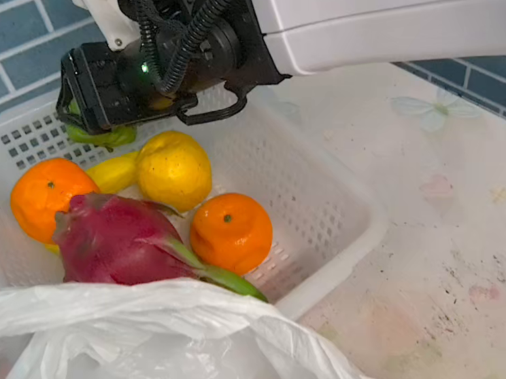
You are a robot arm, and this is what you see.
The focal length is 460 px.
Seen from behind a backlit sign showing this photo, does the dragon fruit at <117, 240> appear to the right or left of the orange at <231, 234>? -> right
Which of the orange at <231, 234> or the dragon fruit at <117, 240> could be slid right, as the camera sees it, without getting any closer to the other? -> the orange
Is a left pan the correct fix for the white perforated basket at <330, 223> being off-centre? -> no
